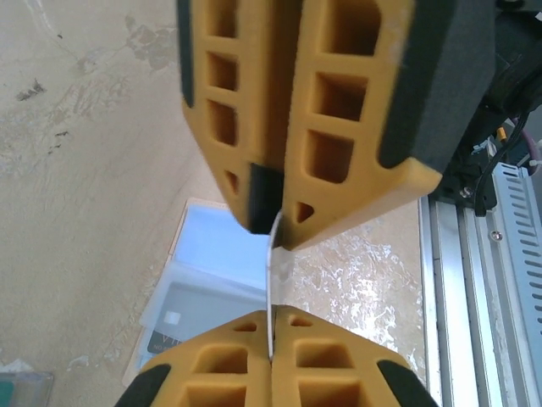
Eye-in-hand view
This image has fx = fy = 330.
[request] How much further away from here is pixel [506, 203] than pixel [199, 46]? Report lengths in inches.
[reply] Approximately 10.8 inches.
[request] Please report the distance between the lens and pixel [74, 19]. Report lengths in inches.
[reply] Approximately 17.0 inches.
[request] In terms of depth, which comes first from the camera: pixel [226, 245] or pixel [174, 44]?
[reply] Pixel [226, 245].
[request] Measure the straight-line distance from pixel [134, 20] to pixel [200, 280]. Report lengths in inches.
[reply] Approximately 14.7 inches.
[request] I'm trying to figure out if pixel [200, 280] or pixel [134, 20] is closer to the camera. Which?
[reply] Pixel [200, 280].
